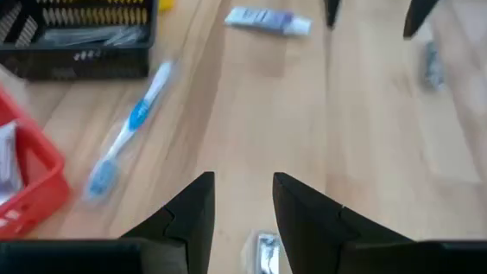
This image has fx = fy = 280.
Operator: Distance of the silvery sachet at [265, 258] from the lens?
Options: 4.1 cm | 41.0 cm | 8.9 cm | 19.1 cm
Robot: 19.1 cm
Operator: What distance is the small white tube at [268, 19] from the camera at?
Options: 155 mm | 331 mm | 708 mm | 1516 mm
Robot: 331 mm
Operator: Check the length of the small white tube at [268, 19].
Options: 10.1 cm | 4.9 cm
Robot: 10.1 cm
